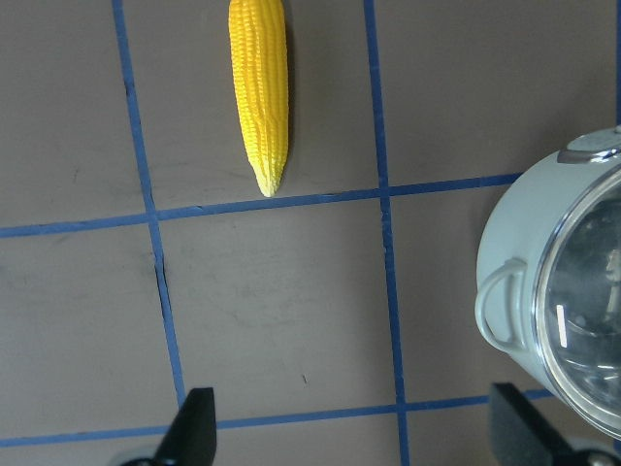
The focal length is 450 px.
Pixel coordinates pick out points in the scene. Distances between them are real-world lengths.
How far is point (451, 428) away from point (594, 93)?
379 mm

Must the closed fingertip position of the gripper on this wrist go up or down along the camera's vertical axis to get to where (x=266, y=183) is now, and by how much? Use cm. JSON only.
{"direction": "up", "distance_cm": 10.5}

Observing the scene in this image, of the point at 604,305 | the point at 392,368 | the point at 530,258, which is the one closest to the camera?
the point at 530,258

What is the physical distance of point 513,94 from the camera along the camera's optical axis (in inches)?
17.27

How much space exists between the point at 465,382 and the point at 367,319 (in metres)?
0.13

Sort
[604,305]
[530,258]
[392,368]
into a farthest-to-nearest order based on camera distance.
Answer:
[392,368] > [604,305] > [530,258]

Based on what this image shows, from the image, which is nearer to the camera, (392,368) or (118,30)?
(118,30)

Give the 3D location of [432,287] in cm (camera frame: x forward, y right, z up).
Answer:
(47.1, 12.3, -5.8)

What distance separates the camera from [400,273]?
0.47 metres

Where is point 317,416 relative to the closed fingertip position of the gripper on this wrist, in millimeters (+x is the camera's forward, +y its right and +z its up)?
(336, -8, -146)

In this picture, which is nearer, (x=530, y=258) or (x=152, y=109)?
(x=530, y=258)

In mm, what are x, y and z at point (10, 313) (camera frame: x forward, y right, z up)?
(479, -326, -87)

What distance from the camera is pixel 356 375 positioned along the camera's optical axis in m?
0.49

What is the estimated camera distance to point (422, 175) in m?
0.45

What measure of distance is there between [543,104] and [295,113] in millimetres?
244

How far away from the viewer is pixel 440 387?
48.9 centimetres

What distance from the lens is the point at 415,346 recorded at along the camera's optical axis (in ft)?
1.58

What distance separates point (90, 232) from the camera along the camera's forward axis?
0.46 metres

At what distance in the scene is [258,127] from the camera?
0.41 m

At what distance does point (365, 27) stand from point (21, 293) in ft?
1.47

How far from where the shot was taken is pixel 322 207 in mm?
458

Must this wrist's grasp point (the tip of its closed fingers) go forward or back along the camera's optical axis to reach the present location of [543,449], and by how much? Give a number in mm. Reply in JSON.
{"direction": "back", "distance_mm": 50}

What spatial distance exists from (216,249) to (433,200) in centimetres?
22.8

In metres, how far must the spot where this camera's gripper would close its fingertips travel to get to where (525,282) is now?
0.23

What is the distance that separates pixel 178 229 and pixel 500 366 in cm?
37.3

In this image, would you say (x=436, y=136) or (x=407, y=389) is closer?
(x=436, y=136)

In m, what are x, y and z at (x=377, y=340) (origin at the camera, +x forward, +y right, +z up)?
(0.481, 0.068, -0.116)
